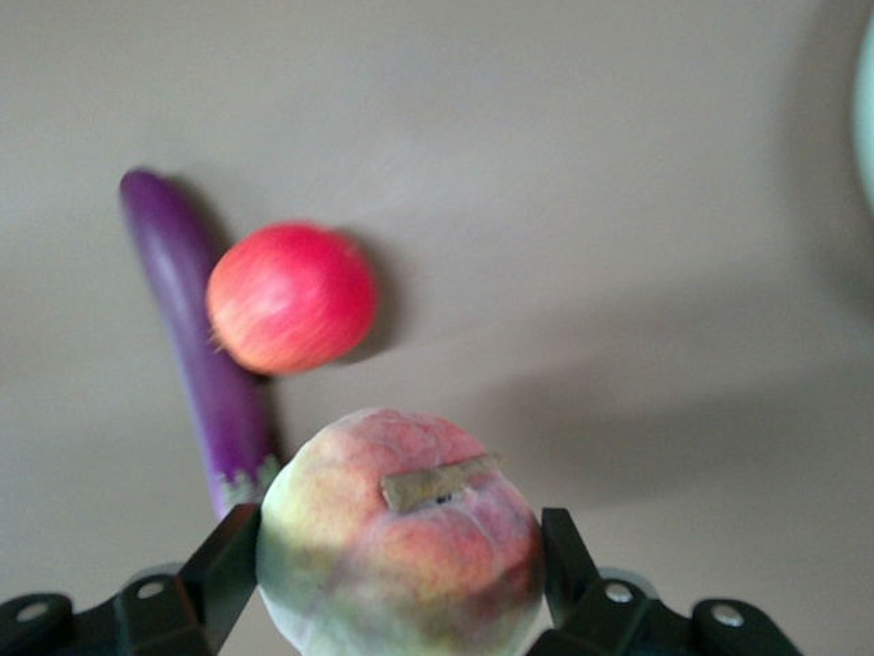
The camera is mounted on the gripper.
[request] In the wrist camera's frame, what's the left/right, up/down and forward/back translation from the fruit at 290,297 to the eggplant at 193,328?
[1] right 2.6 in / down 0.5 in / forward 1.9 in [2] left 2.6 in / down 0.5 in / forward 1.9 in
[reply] [2]
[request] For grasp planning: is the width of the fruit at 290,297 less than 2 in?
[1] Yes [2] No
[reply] [2]
